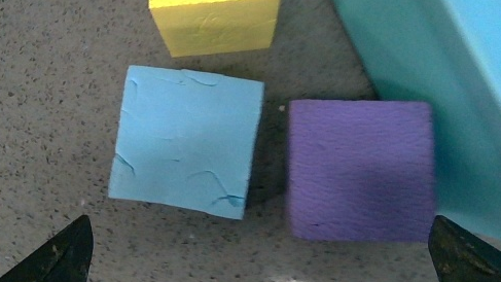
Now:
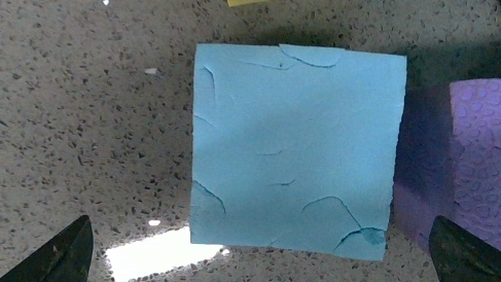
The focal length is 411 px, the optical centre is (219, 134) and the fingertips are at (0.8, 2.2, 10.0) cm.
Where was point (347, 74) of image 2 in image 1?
[224, 91]
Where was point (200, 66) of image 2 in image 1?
[129, 79]
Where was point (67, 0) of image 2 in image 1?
[57, 44]
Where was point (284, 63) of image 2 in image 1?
[183, 81]
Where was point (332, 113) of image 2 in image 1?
[212, 115]
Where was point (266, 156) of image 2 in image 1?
[166, 140]
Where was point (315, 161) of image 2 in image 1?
[198, 146]
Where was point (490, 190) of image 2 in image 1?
[314, 173]
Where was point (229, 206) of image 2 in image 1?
[138, 172]
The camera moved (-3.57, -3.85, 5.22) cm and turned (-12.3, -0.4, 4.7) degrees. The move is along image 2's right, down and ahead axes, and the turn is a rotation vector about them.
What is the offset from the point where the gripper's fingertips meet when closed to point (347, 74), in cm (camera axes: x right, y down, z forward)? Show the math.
Match in image 1: (224, 91)
Lens distortion: small
With the camera's turn undone = (224, 91) rotated by (12.3, 0.4, -4.7) degrees = (220, -2)
Parallax in x = 220 − 347 = -127 px
Pixels from centre = 220 − 219 = 1 px
Depth = (focal length × move right − pixels from centre × move ahead) / parallax = (411 × (-3.57) − 1 × 5.22) / (-127) = (-1467.27 − 5.22) / (-127) = -1472.49 / (-127) = 11.6 cm
Right of the camera = (x − centre x) × depth / focal length = (347 − 219) × 11.6 / 411 = 3.6 cm
Down from the camera = (y − centre y) × depth / focal length = (74 − 134) × 11.6 / 411 = -1.7 cm
Offset = (right, down, depth) − fingertips = (3.6, -1.7, 11.6) − (0.8, 2.2, 10.0) = (2.8, -3.9, 1.6) cm
Between the fingers? no
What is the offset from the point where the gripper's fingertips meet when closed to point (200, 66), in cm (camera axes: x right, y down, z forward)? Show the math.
Match in image 1: (129, 79)
Lens distortion: small
With the camera's turn undone = (129, 79) rotated by (12.3, 0.4, -4.7) degrees = (119, -7)
Parallax in x = 119 − 200 = -81 px
Pixels from centre = 119 − 219 = -100 px
Depth = (focal length × move right − pixels from centre × move ahead) / parallax = (411 × (-3.57) − (-100) × 5.22) / (-81) = (-1467.27 − (-522)) / (-81) = -945.27 / (-81) = 11.7 cm
Right of the camera = (x − centre x) × depth / focal length = (200 − 219) × 11.7 / 411 = -0.5 cm
Down from the camera = (y − centre y) × depth / focal length = (66 − 134) × 11.7 / 411 = -1.9 cm
Offset = (right, down, depth) − fingertips = (-0.5, -1.9, 11.7) − (0.8, 2.2, 10.0) = (-1.3, -4.1, 1.7) cm
Between the fingers? no
